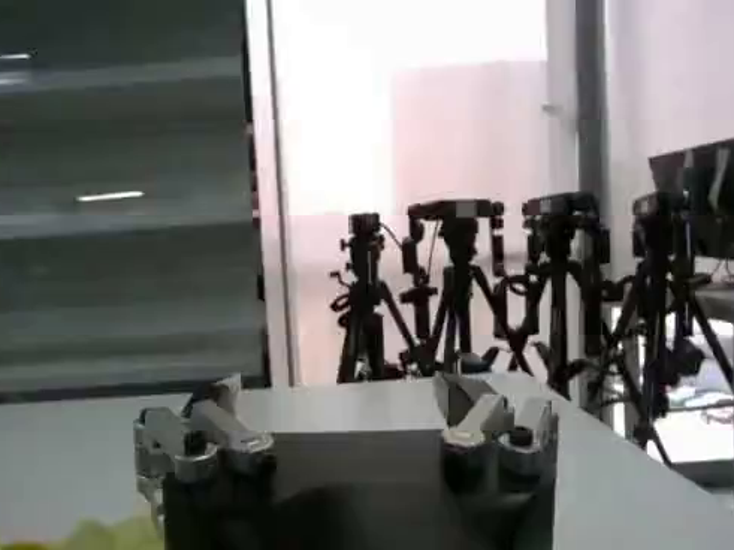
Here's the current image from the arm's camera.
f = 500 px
Input: The point at column 667, row 94 is how far from the point at column 196, row 289?
A) 3.72 m
B) 7.94 m
C) 16.96 m
D) 1.74 m
Output: D
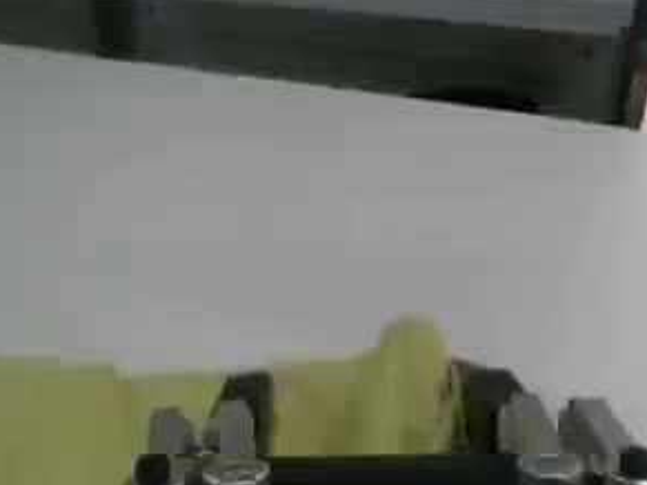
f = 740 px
Input: The point at column 599, row 332 is how far from the point at column 572, row 56?
A) 3.19 m
B) 0.95 m
C) 1.74 m
D) 5.87 m
Output: B
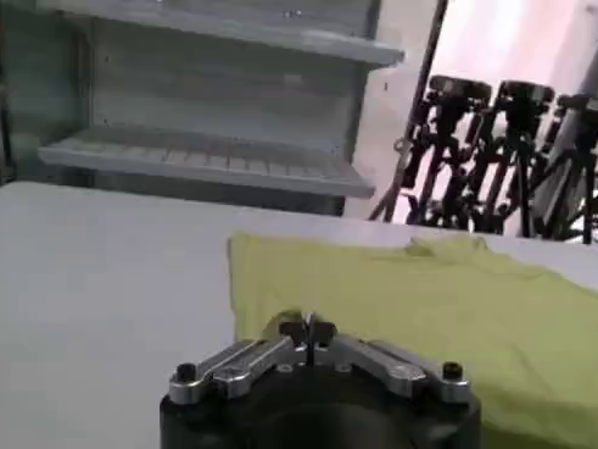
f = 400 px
Input: The point at column 34, row 372 is how far from the point at column 484, row 190?
A) 1.44 m
B) 5.99 m
C) 2.94 m
Output: A
